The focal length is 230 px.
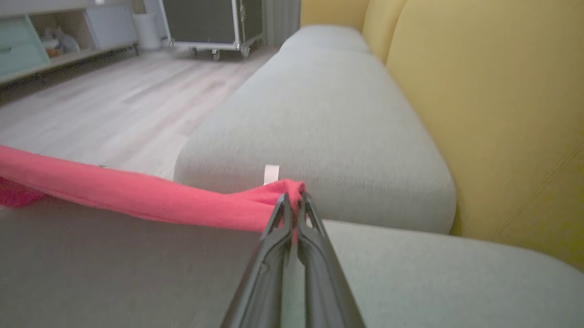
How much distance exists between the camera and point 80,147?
1.016 m

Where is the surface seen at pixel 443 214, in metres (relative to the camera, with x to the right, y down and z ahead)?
(0.270, 0.058, 0.398)

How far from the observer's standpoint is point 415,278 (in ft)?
0.721

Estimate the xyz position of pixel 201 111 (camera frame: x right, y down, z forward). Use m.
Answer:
(-0.547, -0.423, 1.347)

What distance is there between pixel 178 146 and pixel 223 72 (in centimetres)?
123.9

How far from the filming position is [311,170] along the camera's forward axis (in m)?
0.398

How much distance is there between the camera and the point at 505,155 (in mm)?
345

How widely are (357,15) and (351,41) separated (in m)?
0.848

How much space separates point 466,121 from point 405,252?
35.8 cm

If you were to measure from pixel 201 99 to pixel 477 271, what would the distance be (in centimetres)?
162.8

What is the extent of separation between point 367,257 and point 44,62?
243.6 centimetres

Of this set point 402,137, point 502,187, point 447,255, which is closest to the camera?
point 447,255

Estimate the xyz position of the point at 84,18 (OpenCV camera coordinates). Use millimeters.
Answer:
(-1744, -1369, 1764)

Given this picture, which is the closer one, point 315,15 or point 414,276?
point 414,276

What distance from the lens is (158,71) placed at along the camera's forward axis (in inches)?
77.23

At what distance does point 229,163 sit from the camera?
0.411 m

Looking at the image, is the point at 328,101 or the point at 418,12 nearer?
the point at 328,101

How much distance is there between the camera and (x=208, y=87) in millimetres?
1681

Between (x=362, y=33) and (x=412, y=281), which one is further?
(x=362, y=33)

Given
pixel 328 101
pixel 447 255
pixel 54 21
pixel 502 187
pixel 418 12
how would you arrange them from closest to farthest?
pixel 447 255
pixel 502 187
pixel 328 101
pixel 418 12
pixel 54 21

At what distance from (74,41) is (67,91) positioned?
2.231ft

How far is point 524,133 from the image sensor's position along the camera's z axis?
31.6 cm

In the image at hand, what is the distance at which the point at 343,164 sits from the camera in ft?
1.316
